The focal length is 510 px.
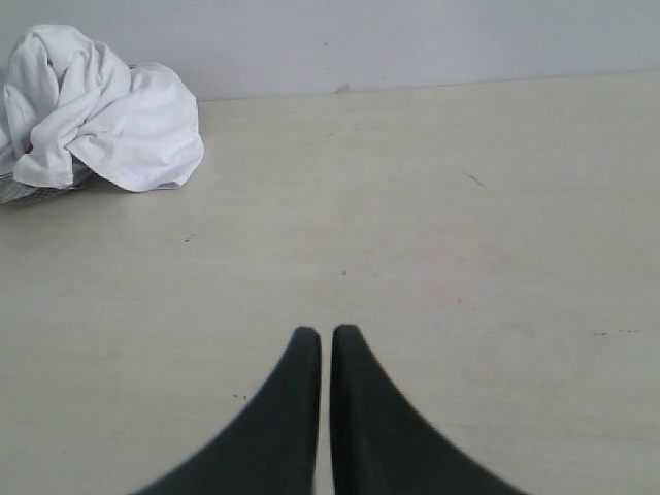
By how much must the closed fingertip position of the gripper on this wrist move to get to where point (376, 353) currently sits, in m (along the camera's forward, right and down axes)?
(0.210, 0.032, 0.051)

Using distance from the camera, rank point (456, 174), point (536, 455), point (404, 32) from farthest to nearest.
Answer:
1. point (404, 32)
2. point (456, 174)
3. point (536, 455)

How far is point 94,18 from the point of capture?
28.62 inches

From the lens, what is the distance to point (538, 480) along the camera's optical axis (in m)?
0.251

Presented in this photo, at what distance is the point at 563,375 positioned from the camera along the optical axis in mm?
294

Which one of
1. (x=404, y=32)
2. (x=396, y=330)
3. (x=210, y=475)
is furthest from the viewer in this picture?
(x=404, y=32)

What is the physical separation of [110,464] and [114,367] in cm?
7.7

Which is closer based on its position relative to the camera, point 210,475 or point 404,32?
point 210,475

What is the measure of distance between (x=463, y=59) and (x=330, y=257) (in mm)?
344

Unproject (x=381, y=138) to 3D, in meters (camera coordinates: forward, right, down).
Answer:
(0.567, 0.059, -0.097)

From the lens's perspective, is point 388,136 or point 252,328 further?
point 388,136

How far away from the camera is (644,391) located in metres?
0.278

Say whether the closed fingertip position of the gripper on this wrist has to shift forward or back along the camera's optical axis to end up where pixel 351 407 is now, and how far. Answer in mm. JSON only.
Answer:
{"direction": "back", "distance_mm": 39}

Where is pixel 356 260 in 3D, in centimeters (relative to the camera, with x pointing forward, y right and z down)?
(40.9, 2.2, 2.8)

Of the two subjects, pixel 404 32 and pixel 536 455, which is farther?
pixel 404 32

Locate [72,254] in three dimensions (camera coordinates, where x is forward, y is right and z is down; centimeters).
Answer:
(49.3, -24.6, 2.8)

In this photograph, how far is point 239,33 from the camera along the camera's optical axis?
0.678 metres

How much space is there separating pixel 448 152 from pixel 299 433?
0.471 meters

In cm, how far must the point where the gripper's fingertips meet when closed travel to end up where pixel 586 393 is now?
22.5

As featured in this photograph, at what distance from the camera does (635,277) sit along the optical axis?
342mm

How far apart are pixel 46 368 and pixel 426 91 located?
19.91 inches

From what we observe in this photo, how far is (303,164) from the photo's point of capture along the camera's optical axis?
552mm

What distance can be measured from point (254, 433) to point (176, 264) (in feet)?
1.295

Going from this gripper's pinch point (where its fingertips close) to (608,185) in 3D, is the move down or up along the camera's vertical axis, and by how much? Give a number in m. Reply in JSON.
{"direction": "up", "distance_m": 0.065}

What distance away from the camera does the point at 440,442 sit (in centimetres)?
7.2

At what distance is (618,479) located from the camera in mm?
245

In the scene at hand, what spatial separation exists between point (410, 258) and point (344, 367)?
1.015 ft
